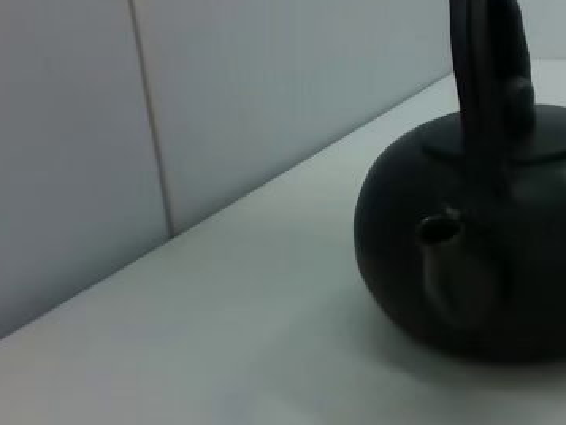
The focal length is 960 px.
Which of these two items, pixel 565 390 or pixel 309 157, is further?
pixel 309 157

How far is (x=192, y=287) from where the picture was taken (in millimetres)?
496

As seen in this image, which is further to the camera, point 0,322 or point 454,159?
point 0,322

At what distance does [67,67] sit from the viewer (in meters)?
0.49

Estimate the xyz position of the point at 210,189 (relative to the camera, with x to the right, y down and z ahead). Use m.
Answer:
(-0.044, -0.014, 0.590)

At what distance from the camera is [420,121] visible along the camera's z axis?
0.71m

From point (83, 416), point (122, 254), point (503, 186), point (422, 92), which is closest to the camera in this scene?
point (503, 186)

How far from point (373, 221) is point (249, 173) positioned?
0.24 metres

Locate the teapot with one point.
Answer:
(522, 240)

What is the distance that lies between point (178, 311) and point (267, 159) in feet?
0.60

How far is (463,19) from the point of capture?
13.44 inches

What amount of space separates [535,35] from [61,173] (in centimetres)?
47.6

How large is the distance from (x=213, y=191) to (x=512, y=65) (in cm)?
26.2

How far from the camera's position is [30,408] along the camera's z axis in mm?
409

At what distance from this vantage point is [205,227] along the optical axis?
0.57 meters

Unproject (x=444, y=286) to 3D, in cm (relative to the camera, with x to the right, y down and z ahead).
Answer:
(5.8, 2.7, 34.5)

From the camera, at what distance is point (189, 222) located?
0.58m

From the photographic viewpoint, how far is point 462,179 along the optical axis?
0.36m
